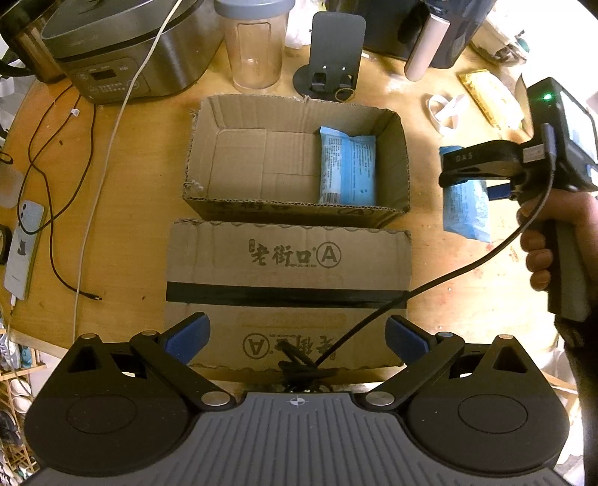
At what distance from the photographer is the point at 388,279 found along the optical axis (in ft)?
0.82

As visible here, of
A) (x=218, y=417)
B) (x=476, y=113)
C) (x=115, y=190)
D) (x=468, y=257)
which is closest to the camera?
(x=218, y=417)

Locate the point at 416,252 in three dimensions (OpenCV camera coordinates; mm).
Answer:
(161, -3, 347)

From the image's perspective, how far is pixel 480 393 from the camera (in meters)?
0.05

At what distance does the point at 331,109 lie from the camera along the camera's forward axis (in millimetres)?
297

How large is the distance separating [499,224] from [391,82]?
0.977 feet

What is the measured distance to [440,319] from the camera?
1.112 feet

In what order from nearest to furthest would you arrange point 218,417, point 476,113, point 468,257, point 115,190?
point 218,417, point 115,190, point 468,257, point 476,113

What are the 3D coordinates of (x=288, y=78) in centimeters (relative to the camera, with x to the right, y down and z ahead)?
(-1.1, -26.9, 36.7)

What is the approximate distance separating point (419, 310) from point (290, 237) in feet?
0.69

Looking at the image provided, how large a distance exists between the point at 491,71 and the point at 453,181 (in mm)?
497

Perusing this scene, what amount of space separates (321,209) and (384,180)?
0.355 ft

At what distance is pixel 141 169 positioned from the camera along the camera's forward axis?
0.33 metres

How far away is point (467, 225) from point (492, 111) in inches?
11.97

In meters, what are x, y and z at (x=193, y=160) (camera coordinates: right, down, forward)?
(-0.108, -0.100, 0.270)

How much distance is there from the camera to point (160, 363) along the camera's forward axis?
7.2cm

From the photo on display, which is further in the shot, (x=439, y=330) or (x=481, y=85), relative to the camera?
(x=481, y=85)

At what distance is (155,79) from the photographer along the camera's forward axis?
269 millimetres

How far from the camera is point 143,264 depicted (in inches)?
12.36

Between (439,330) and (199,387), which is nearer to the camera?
(199,387)

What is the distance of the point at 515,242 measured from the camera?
369mm

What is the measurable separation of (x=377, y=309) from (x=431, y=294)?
0.14 m

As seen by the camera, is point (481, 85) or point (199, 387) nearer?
point (199, 387)
